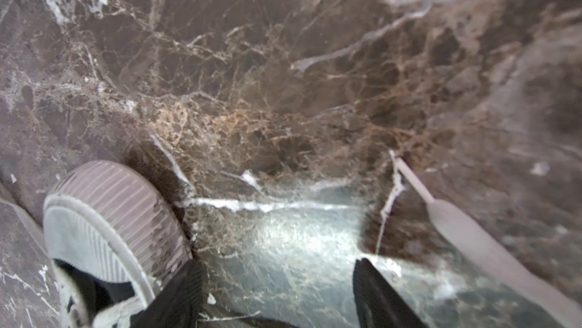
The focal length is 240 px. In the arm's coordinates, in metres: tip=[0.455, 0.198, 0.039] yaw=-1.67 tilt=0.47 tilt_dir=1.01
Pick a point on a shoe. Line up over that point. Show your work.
Shoe: at (117, 243)
Spot straight below the gripper: (295, 234)
Gap right in the picture ≈ -0.076 m
Gap up in the picture ≈ -0.003 m
Picture right, in the arm's axes = (cos(yaw), sin(yaw)) = (cos(-1.67), sin(-1.67)) = (-0.099, -0.995)
Picture up, in the arm's axes = (-sin(yaw), cos(yaw)) = (0.995, -0.099)
Move = gap right × picture right + gap up × picture up = -0.076 × (-0.099, -0.995) + (-0.003) × (0.995, -0.099) = (0.005, 0.076) m
Goal = tip + move = (0.455, 0.198) + (0.005, 0.076) = (0.460, 0.274) m
Distance to move = √(0.005² + 0.076²) = 0.076 m
Lined up already (within 0.02 m)? 0.076 ≥ 0.02, so no
